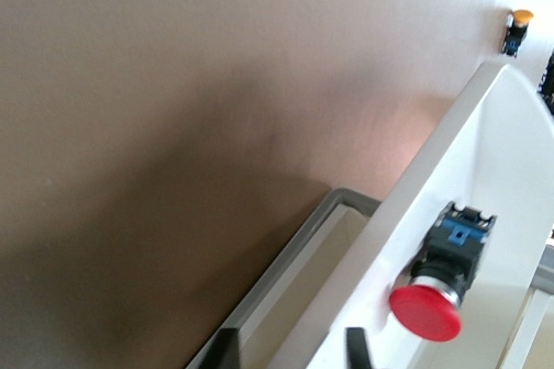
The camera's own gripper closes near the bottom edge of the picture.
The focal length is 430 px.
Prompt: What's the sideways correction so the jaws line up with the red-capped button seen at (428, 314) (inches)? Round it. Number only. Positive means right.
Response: 3

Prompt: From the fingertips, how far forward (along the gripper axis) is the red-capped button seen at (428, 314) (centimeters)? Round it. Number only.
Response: 6

